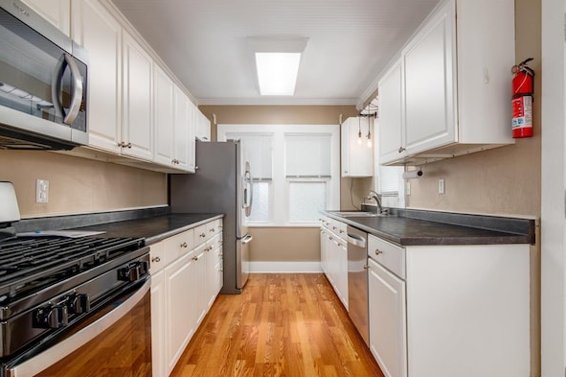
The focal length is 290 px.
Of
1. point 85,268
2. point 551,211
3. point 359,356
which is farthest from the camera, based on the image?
point 359,356

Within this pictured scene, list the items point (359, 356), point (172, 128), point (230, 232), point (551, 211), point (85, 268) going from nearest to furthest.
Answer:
1. point (85, 268)
2. point (551, 211)
3. point (359, 356)
4. point (172, 128)
5. point (230, 232)

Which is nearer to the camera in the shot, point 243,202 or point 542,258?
point 542,258

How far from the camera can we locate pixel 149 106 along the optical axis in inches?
87.1

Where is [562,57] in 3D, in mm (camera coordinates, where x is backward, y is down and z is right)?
(-1373, -598, 1275)

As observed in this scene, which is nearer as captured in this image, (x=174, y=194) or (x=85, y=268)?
(x=85, y=268)

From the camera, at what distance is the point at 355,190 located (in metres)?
4.35

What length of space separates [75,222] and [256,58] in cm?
211

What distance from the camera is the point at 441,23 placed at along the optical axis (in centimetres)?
167

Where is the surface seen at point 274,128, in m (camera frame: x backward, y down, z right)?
(-4.28, -0.89, -0.13)

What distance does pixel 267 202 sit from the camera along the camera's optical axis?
4.35 m

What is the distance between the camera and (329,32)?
260 cm

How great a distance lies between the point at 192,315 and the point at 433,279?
1661 millimetres

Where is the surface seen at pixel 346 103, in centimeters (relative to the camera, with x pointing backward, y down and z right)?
(-432, -125, 93)

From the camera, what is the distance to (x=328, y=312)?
2.80 m

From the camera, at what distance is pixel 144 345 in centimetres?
128

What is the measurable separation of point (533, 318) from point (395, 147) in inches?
52.6

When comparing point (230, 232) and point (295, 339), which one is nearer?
point (295, 339)

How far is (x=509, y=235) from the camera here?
1512 mm

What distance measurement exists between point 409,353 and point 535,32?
5.63 feet

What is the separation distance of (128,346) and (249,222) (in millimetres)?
3192

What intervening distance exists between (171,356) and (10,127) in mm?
1456

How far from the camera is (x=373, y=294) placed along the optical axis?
185cm
